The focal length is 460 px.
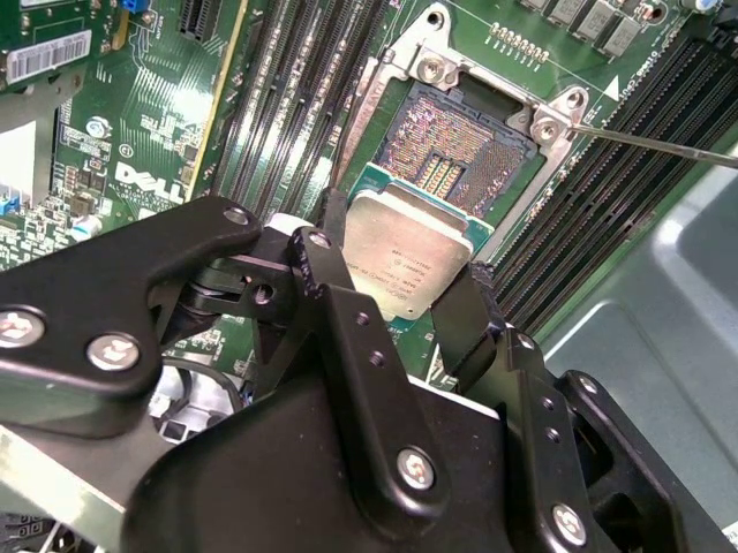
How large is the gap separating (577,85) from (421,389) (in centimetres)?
12.5

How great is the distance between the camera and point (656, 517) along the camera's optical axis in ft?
0.28

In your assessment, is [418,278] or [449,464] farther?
[418,278]

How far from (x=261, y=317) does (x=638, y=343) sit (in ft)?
0.48

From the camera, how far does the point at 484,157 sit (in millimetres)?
167

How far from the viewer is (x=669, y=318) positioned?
166mm

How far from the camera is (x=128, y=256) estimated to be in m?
0.08

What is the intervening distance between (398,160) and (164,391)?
0.20 metres

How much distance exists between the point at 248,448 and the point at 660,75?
16.7 centimetres

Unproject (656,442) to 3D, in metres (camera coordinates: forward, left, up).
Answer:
(0.154, -0.098, -0.058)

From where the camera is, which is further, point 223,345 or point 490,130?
point 223,345

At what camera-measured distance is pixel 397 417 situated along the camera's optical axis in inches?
2.71

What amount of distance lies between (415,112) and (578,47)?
0.06 meters

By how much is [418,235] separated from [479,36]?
6.8cm

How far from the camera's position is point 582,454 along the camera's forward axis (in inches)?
4.09

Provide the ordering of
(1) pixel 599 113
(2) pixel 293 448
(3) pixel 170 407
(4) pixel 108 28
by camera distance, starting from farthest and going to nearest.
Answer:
(3) pixel 170 407 > (1) pixel 599 113 > (4) pixel 108 28 > (2) pixel 293 448

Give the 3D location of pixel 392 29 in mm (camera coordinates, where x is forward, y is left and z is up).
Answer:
(146, -8, 79)

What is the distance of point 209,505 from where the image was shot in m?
0.05

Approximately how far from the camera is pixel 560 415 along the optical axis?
0.305ft

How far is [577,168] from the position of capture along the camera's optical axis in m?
0.17

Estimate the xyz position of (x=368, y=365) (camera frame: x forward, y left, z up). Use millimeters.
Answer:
(76, 0, -15)

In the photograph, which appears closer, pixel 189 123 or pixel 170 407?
pixel 189 123

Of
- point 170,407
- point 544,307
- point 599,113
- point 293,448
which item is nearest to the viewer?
point 293,448
